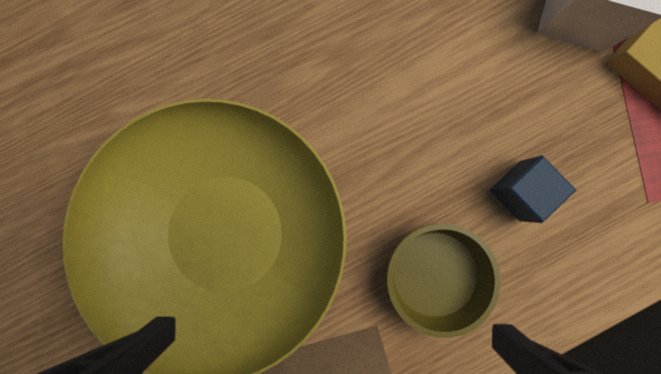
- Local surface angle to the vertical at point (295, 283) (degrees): 61
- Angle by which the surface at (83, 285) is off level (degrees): 75
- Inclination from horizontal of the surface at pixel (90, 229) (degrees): 58
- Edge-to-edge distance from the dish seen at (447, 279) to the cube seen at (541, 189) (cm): 3.3
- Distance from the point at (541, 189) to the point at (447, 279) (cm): 8.2
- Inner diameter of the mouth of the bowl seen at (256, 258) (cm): 16.2
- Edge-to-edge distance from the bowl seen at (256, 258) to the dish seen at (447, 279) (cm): 3.1
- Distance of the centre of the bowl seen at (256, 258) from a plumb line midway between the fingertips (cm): 7.9
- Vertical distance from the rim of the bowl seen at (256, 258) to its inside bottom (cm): 3.9
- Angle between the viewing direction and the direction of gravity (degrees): 3
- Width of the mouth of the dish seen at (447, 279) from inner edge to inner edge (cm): 6.3
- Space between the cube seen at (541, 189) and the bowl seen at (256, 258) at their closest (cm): 10.3
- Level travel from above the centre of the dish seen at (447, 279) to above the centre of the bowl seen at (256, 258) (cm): 14.5
